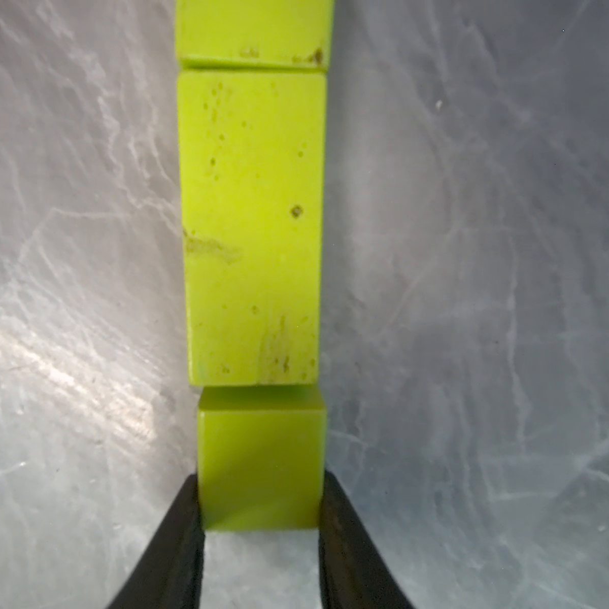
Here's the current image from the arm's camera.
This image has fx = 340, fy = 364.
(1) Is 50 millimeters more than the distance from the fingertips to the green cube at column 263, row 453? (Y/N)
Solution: Y
